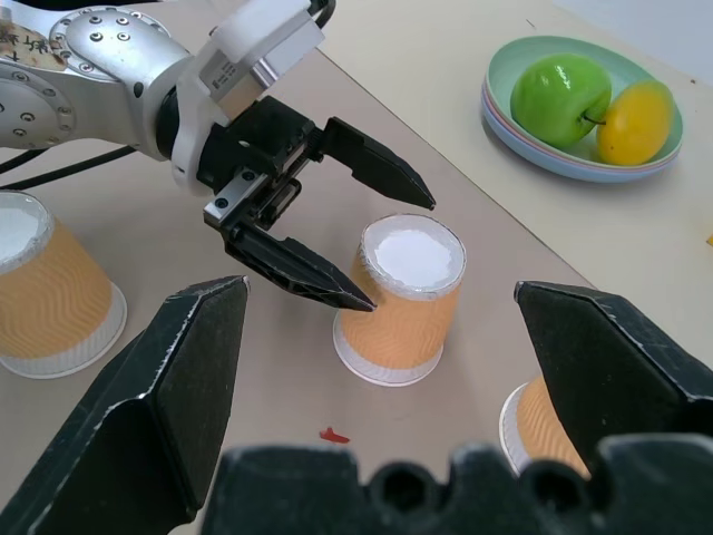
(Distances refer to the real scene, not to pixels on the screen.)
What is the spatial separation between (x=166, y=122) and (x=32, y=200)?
75mm

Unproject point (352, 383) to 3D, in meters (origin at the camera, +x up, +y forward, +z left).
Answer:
(-0.071, 0.264, -0.001)

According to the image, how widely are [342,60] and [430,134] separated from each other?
157 millimetres

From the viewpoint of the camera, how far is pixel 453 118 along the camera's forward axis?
0.451 m

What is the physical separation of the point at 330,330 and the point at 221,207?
4.50 inches

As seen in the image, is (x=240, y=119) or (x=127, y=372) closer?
(x=127, y=372)

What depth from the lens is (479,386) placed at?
0.888 ft

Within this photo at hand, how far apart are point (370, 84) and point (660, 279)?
33.1cm

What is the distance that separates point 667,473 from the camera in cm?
4.6

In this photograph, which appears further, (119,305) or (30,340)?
(119,305)

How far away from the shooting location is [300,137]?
233mm

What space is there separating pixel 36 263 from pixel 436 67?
46.0 cm

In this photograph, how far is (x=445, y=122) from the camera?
1.461ft

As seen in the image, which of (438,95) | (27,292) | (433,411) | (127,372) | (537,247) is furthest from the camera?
(438,95)

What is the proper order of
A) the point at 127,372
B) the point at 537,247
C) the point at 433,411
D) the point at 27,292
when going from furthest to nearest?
the point at 537,247 → the point at 433,411 → the point at 27,292 → the point at 127,372

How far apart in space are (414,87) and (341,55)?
10.0cm

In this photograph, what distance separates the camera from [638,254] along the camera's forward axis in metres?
0.354

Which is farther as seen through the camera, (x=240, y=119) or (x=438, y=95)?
(x=438, y=95)

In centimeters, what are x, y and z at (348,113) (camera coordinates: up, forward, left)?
(15.2, 43.9, 0.3)

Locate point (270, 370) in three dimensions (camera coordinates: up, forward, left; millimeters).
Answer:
(-62, 263, 48)

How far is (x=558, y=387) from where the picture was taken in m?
0.086

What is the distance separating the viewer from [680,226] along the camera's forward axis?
379mm

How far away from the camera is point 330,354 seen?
0.274m
